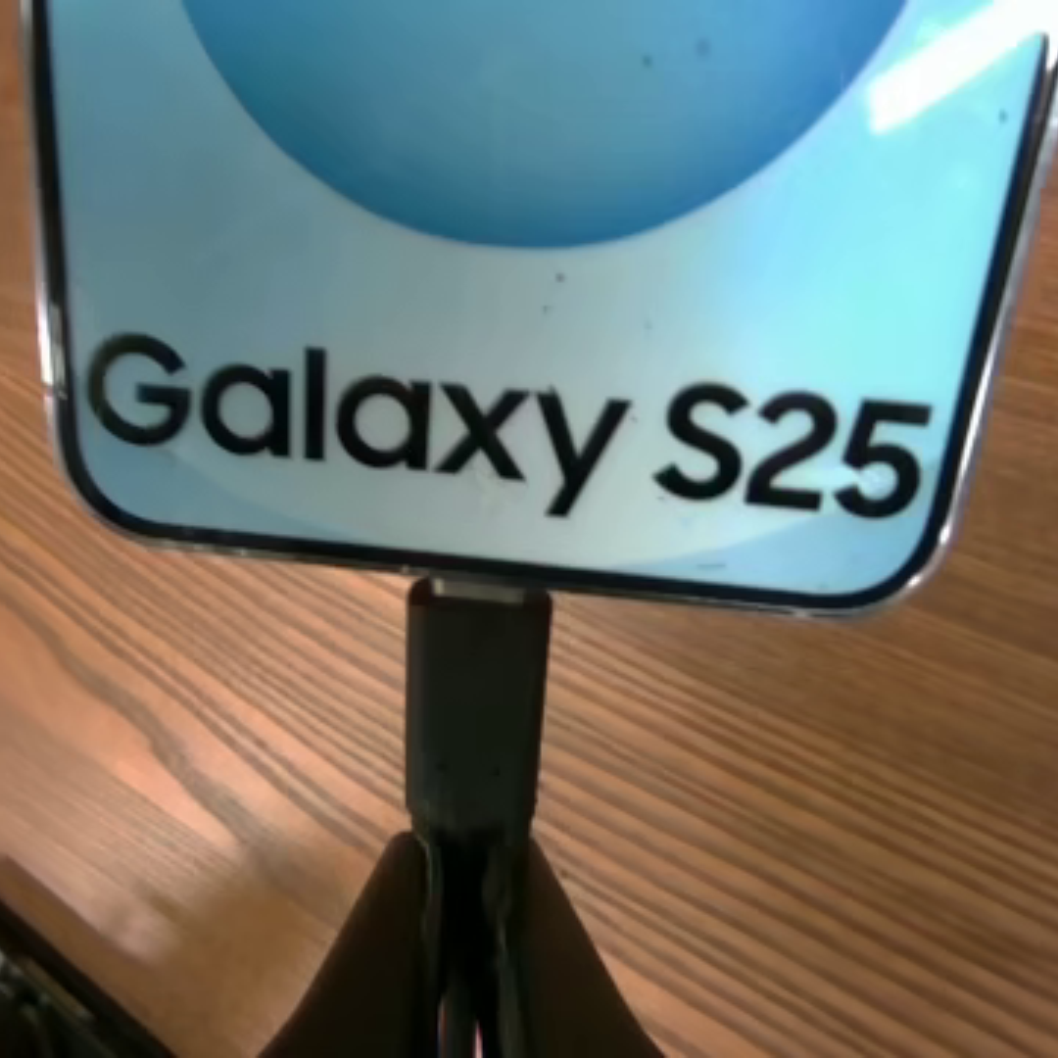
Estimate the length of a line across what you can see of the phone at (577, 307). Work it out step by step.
Actual span ≈ 6.3 cm
Endpoints: (42, 307), (1009, 307)
Span in pixels = 1009 − 42 = 967 px
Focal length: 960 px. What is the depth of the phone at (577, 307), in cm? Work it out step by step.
Distance from the camera = focal length × actual span ÷ span in pixels = 960 × 6.3 ÷ 967 = 6.3 cm
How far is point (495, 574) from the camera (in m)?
0.068
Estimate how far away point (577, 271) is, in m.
0.061
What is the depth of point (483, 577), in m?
0.068
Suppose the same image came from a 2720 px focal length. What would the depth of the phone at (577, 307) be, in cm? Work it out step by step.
Distance from the camera = focal length × actual span ÷ span in pixels = 2720 × 6.3 ÷ 967 = 17.7 cm
